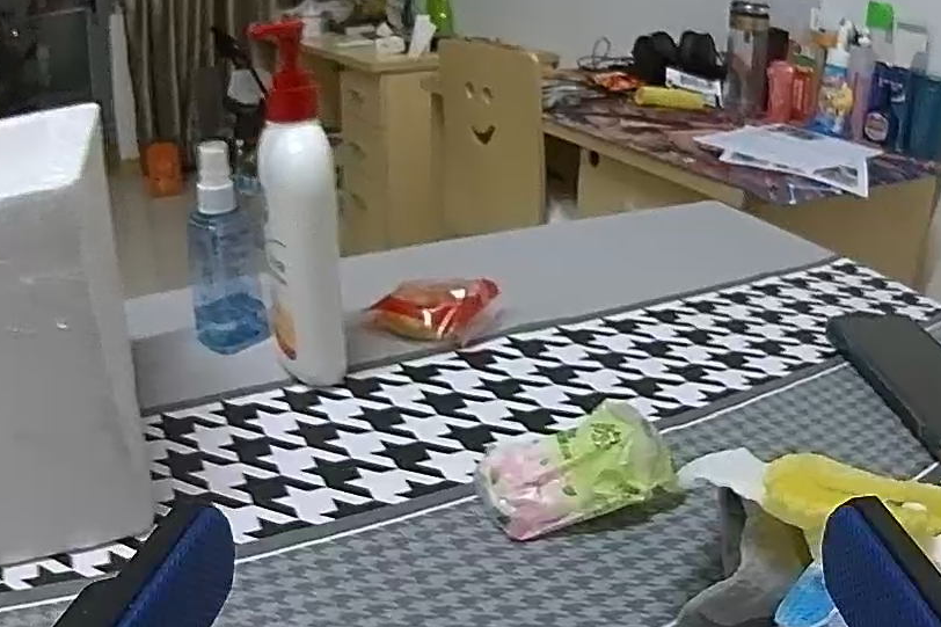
Question: Which of the red snack packet at (431, 306) or the pink-green packet at (578, 467) could a straight wire from the camera reach using the shorter length?
a: the pink-green packet
b: the red snack packet
Answer: a

Question: Suppose someone mistakenly exchanged the positions of the pink-green packet at (578, 467) and the red snack packet at (431, 306). Would the pink-green packet at (578, 467) end up on the right or left of the red snack packet at (431, 306) from this camera's view?
a: right
b: left
Answer: b

Question: Suppose a haze effect is added that grows stronger toward the top of the picture; which of the red snack packet at (431, 306) or the pink-green packet at (578, 467) looks hazier?
a: the pink-green packet
b: the red snack packet
Answer: b

Question: If the grey sock at (736, 606) were dragged vertically to the bottom of the photo, would the bottom-left quarter contain it?
a: yes
b: no
Answer: b

Question: With focus locked on the white pump bottle at (299, 228), does the grey sock at (736, 606) sit in front of the focus or behind the focus?
a: behind the focus
b: in front of the focus
Answer: b

Question: Which side of the grey sock at (736, 606) is the inner side, facing the red snack packet at (431, 306), in the image, right or left?
a: left
b: right
Answer: a

